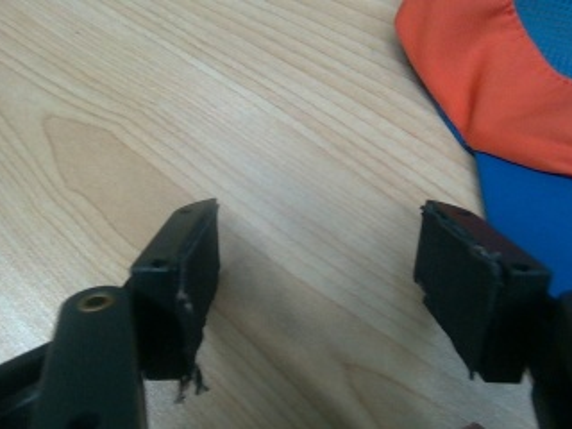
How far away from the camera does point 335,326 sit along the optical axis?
10.3 cm

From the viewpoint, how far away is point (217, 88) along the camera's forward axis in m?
0.143

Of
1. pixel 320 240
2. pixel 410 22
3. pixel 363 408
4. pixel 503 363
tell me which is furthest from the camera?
pixel 410 22

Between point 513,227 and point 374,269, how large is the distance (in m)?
0.040

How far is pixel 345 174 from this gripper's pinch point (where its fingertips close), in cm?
2.6

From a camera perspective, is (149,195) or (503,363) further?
(149,195)

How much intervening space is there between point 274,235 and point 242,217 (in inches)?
0.45

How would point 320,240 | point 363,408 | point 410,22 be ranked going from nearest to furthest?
point 363,408, point 320,240, point 410,22

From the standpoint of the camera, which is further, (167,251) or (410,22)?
(410,22)

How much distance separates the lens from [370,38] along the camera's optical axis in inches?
6.17

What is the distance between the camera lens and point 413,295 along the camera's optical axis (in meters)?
0.107

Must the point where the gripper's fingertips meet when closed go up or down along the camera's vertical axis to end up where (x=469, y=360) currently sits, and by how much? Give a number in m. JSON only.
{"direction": "down", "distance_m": 0.021}

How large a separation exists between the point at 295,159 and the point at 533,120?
71mm

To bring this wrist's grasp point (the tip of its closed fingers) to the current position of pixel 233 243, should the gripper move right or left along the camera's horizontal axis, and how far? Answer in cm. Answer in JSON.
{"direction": "left", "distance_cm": 2.2}

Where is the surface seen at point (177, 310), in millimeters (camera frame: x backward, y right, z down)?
(-68, -19, 17)

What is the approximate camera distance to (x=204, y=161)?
0.127 meters

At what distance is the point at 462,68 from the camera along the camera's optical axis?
13.1 centimetres

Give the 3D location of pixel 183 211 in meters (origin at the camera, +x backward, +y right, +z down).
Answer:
(-0.089, -0.024, -0.001)

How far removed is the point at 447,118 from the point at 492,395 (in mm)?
86

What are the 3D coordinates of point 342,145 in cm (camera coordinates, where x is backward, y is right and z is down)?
(-13.1, 1.9, -2.3)

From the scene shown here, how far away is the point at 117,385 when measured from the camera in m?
0.049

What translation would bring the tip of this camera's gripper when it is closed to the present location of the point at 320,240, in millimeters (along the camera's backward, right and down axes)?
(-2, 3, 1)

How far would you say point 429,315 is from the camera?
0.104 m

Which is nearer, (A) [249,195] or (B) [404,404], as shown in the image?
(B) [404,404]

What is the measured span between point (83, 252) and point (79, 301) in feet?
0.175

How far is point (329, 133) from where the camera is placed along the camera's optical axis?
0.133 m

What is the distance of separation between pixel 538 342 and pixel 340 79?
0.360 feet
